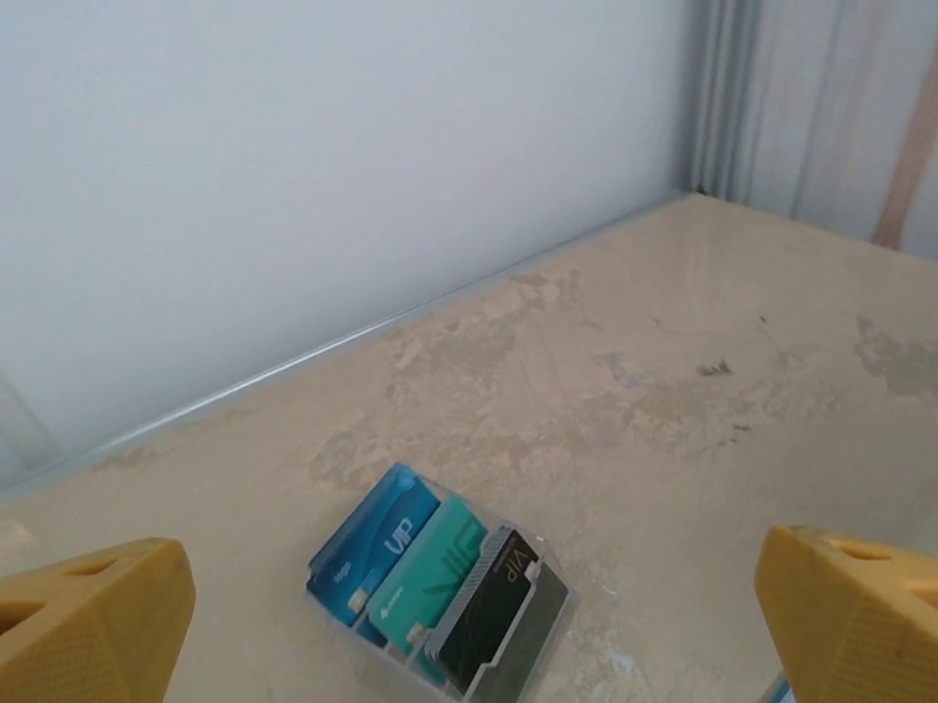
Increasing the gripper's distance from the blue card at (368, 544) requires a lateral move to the right.
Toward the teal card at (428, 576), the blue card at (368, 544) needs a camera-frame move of 3.5cm right, 1.6cm down and 0.5cm back.
